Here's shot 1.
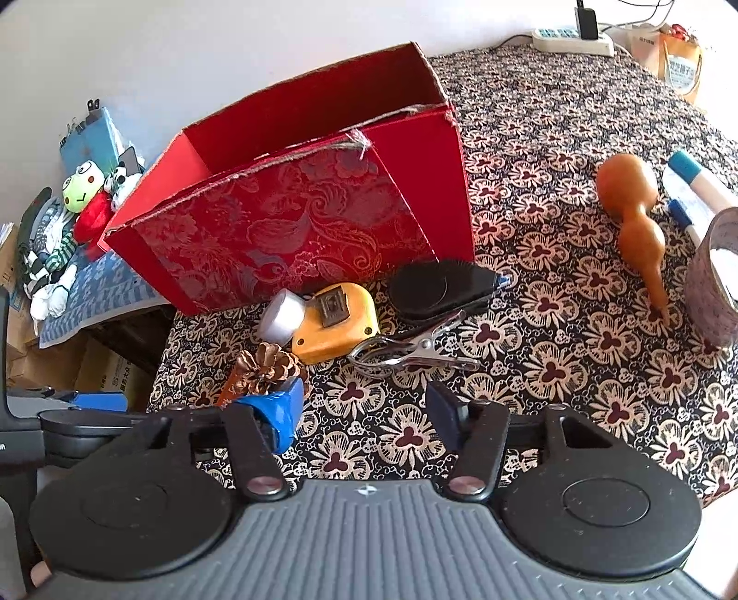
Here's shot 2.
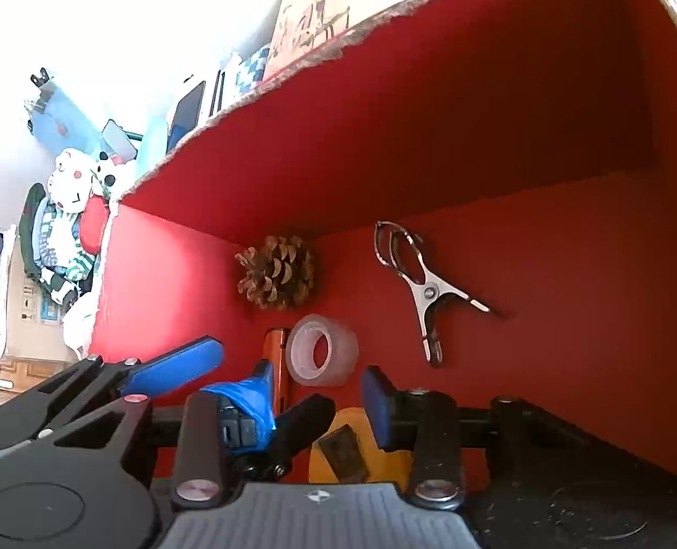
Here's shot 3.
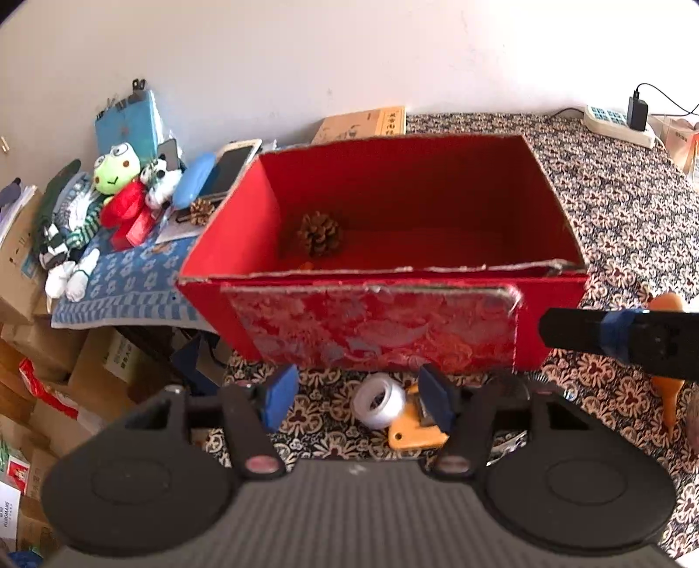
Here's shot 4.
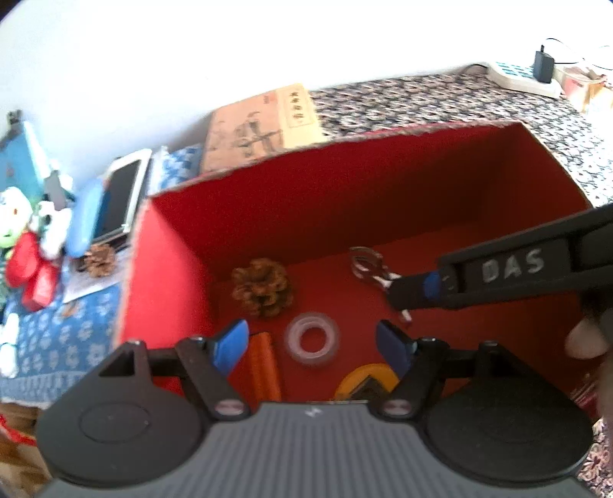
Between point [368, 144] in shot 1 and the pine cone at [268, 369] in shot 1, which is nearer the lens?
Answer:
point [368, 144] in shot 1
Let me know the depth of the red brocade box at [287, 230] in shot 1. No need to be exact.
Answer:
225 millimeters
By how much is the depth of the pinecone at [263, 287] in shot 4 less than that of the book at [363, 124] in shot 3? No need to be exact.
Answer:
361 millimeters
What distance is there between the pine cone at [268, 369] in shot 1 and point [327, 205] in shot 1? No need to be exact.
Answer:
110 millimeters
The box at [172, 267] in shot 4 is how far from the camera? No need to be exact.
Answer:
193 millimeters
